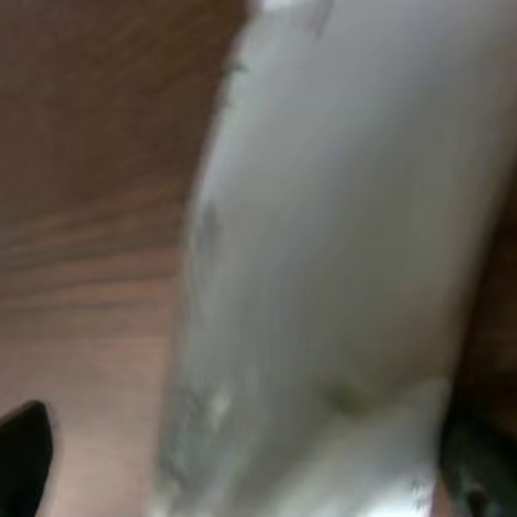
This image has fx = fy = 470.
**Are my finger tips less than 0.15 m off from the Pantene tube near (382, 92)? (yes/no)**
Yes.

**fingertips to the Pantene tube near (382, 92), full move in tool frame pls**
0.023 m to the right / 0.064 m up / 0.012 m forward.

